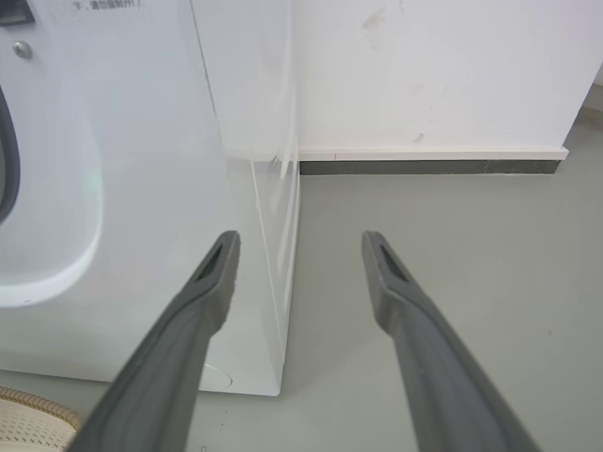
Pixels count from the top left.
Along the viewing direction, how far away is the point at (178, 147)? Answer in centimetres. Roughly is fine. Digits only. 17
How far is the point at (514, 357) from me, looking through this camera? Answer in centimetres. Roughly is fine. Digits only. 48
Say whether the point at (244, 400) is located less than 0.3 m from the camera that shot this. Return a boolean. false
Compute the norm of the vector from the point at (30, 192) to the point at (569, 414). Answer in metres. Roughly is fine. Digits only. 0.67
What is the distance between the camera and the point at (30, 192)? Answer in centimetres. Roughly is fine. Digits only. 23
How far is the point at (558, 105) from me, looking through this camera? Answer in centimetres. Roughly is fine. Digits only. 70
